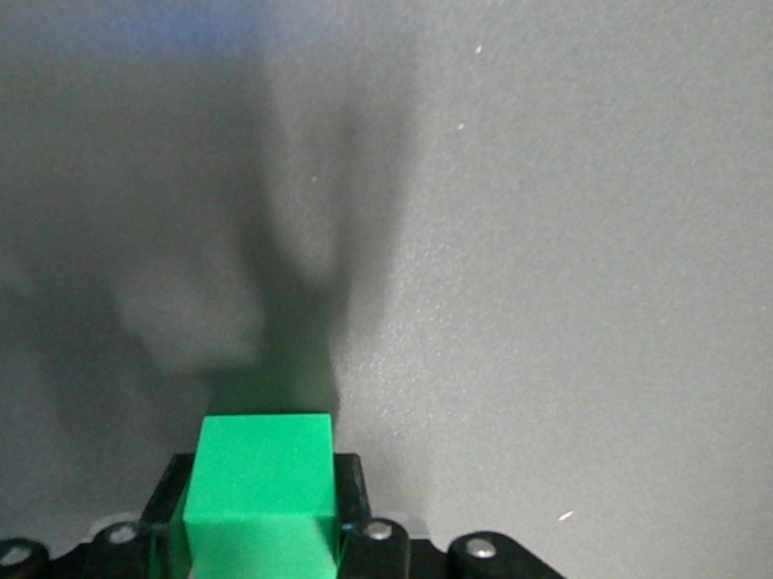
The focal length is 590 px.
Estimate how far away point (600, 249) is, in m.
0.148
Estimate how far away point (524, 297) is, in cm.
15.3
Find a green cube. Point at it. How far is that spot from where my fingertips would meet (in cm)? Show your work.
Where the fingertips would meet: at (266, 513), depth ≈ 16.4 cm
Green cube: at (260, 511), depth ≈ 12.7 cm
Forward = object depth - fingertip depth = 12.7 - 16.4 = -3.7 cm
Right of the fingertips ≈ 0.1 cm
Down from the fingertips ≈ -1.4 cm
Total distance = sqrt(forward^2 + right^2 + down^2) = sqrt((-3.7)^2 + 0.1^2 + (-1.4)^2) = 4.0 cm
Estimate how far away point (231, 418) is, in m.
0.160
